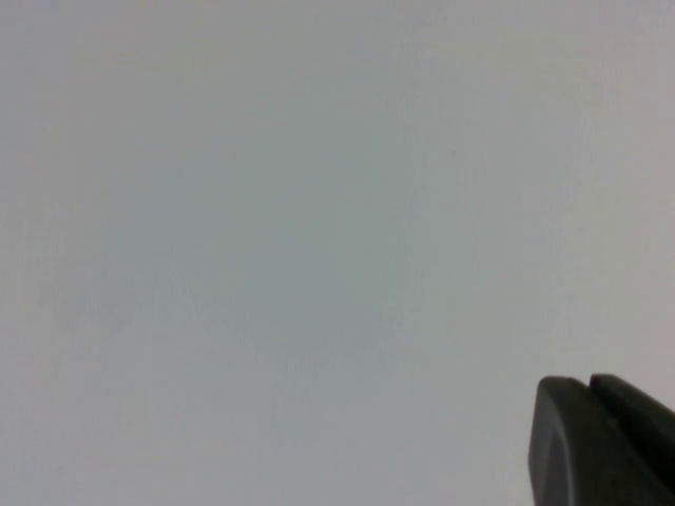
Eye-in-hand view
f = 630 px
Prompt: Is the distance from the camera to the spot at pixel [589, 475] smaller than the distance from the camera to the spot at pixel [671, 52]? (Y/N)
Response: Y.

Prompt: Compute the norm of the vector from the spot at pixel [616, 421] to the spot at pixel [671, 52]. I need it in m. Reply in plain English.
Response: Estimated: 0.490 m.

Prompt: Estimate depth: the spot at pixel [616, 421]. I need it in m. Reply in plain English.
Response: Maybe 0.093 m.

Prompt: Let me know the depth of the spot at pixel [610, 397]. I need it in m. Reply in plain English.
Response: Depth: 0.100 m.

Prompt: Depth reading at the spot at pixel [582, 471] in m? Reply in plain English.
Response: Roughly 0.081 m.

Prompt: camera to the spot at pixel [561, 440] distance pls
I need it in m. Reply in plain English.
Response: Looks like 0.095 m.

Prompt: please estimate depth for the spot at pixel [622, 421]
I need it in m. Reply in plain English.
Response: Approximately 0.093 m.

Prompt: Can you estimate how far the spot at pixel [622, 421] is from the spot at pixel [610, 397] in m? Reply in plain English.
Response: 0.008 m

